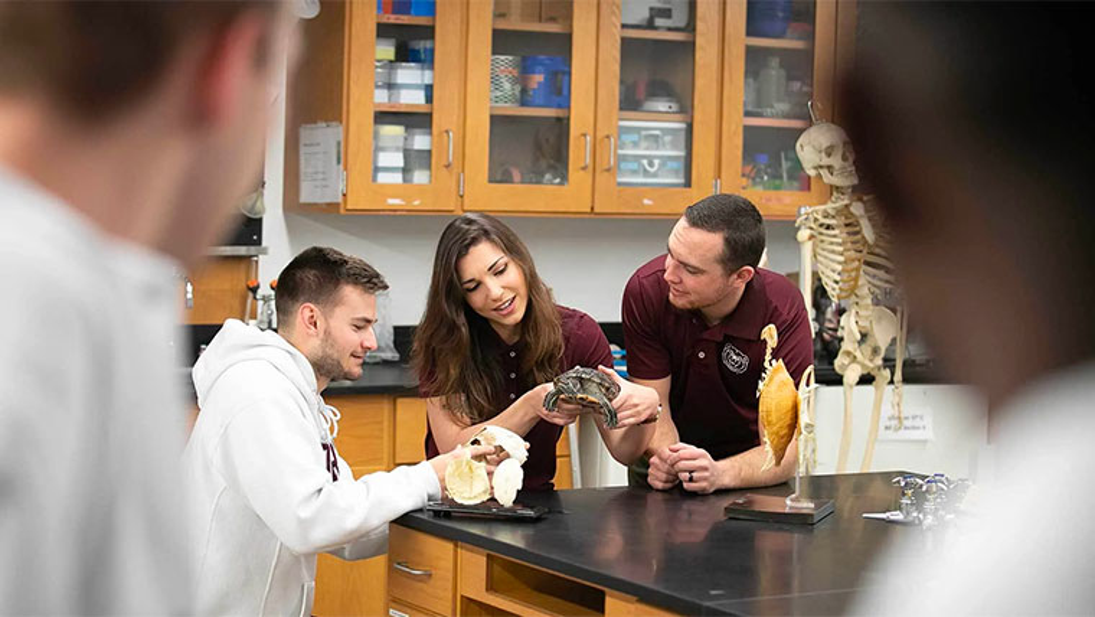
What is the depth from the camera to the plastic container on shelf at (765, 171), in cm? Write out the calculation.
Edge pixels: (767, 152), (767, 190)
Physical size across the view: about 14.5 cm
Size in pixels = 190 - 152 = 38 px
Focal length: about 1380 px
Depth = focal length * physical size / size in pixels = 1380 * 14.5 / 38 = 526.6 cm
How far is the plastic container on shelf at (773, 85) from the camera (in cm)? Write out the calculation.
Edge pixels: (771, 56), (771, 116)
Physical size across the view: about 23.5 cm
Size in pixels = 116 - 56 = 60 px
Depth = focal length * physical size / size in pixels = 1380 * 23.5 / 60 = 540.5 cm
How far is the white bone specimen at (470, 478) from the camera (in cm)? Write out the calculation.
Edge pixels: (467, 457), (467, 505)
Physical size across the view: about 9.6 cm
Size in pixels = 505 - 457 = 48 px
Depth = focal length * physical size / size in pixels = 1380 * 9.6 / 48 = 276.0 cm
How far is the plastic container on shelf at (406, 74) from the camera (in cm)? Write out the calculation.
Edge pixels: (389, 73), (423, 73)
Physical size across the view: about 11.8 cm
Size in pixels = 423 - 389 = 34 px
Depth = focal length * physical size / size in pixels = 1380 * 11.8 / 34 = 478.9 cm
